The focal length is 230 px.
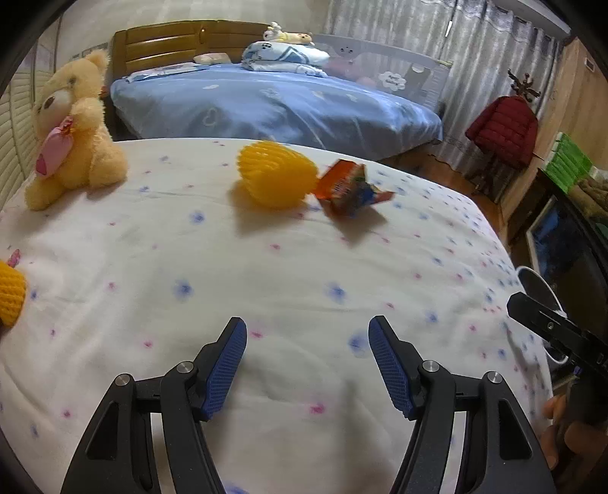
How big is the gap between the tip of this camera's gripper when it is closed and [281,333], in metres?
0.029

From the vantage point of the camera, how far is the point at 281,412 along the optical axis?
0.383 ft

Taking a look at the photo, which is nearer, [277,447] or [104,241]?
[277,447]

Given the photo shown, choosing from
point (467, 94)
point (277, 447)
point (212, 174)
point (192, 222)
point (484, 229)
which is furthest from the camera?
point (467, 94)

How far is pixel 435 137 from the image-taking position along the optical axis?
1359 mm

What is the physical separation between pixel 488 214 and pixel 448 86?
1.365m

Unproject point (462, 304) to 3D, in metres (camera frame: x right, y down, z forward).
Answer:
(0.150, 0.042, 0.192)

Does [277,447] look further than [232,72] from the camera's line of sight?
No

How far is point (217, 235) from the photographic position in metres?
0.196

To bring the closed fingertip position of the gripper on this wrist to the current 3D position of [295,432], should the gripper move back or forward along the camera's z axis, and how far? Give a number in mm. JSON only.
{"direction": "back", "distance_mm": 21}

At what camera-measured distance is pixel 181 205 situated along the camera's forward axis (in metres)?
0.215

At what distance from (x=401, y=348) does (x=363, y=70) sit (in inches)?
89.37

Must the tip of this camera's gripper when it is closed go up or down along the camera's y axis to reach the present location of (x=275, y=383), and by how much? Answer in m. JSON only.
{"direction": "down", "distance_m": 0.038}

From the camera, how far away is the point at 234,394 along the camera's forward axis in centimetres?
11.8

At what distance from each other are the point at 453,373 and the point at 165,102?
0.748 meters

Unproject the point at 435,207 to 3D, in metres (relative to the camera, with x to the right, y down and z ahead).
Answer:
(0.185, -0.078, 0.301)

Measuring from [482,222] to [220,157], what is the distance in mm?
422

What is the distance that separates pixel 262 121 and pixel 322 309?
15.14 inches

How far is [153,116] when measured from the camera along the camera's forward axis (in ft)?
1.512

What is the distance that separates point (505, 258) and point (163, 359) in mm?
422

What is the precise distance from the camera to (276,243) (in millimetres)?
202

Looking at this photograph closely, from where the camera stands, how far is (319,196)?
0.256m

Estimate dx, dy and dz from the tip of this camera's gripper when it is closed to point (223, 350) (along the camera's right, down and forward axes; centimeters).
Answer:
(-3.5, 0.2, -4.1)

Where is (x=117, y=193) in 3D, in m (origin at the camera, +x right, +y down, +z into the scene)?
(-0.235, -0.084, 0.212)

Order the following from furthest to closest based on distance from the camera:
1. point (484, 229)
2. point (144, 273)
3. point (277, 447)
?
point (484, 229), point (144, 273), point (277, 447)

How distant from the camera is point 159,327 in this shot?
5.25 inches

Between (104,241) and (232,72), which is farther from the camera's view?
(232,72)
